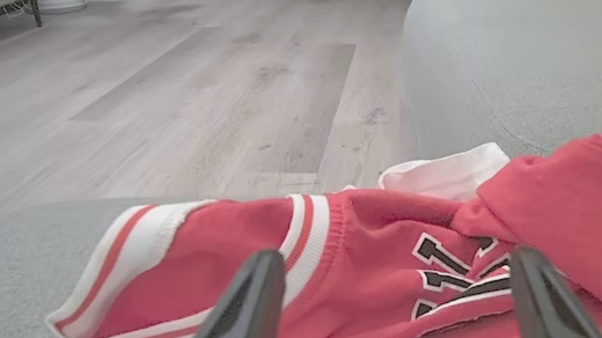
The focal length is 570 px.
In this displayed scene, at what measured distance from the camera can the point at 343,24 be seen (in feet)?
8.673

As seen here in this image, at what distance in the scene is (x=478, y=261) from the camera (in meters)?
0.256

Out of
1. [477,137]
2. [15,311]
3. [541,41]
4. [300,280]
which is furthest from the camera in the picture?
[541,41]

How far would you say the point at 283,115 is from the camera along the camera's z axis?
5.326 ft

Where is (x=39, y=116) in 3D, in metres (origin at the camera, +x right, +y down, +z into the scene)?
(-0.711, -0.140, 1.711)

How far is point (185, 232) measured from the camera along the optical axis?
0.682 ft

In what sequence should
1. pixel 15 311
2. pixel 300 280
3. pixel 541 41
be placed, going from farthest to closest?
1. pixel 541 41
2. pixel 15 311
3. pixel 300 280

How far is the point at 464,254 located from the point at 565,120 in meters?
0.371

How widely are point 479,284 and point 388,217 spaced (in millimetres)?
51

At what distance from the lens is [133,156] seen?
55.74 inches

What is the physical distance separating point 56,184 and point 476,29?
0.925 meters

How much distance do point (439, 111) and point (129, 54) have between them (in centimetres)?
169.0

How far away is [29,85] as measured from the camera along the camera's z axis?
78.14 inches

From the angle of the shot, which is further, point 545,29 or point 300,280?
point 545,29

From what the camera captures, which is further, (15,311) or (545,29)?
(545,29)

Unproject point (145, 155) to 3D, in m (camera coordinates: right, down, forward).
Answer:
(-0.357, -0.027, 1.411)

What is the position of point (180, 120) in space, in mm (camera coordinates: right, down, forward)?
(-318, -126, 1625)

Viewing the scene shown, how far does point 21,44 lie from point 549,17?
7.340ft

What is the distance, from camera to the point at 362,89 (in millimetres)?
1787

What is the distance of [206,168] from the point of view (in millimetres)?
1330

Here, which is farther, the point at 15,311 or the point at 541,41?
the point at 541,41

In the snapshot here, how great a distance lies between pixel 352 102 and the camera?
168.9 cm

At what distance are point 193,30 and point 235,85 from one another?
85.2 centimetres
